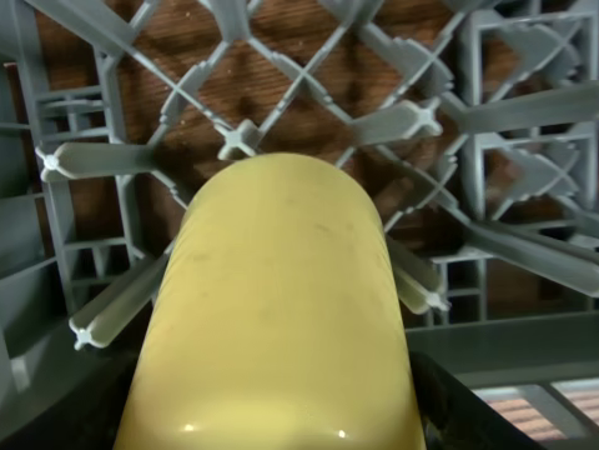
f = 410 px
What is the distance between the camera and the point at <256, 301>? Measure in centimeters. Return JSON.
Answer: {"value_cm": 7.8}
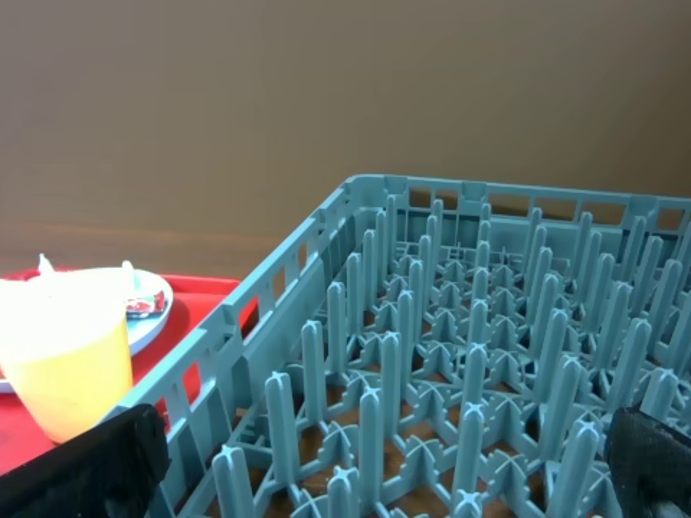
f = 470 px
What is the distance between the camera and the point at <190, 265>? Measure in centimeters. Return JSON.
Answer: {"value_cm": 58.8}
